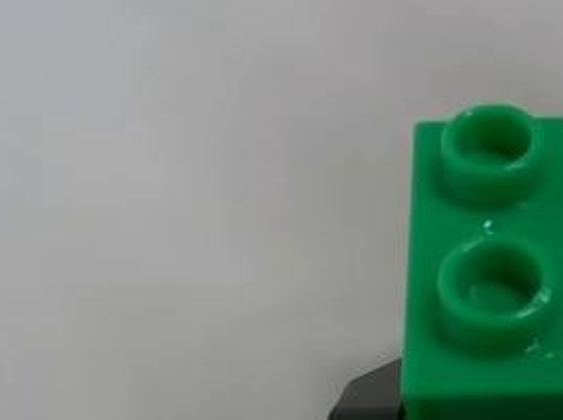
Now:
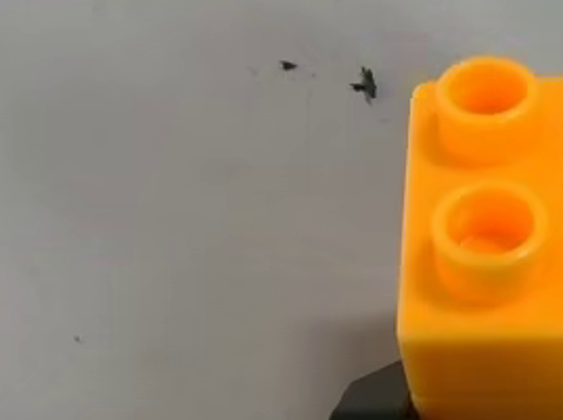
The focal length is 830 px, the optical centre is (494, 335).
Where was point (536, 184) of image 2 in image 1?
moved
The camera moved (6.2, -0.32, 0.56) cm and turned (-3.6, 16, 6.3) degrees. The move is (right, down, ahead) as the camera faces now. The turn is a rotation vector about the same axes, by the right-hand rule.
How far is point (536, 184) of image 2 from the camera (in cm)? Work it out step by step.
In image 1: it moved, so can't triangulate
Estimated depth ≈ 8.0 cm
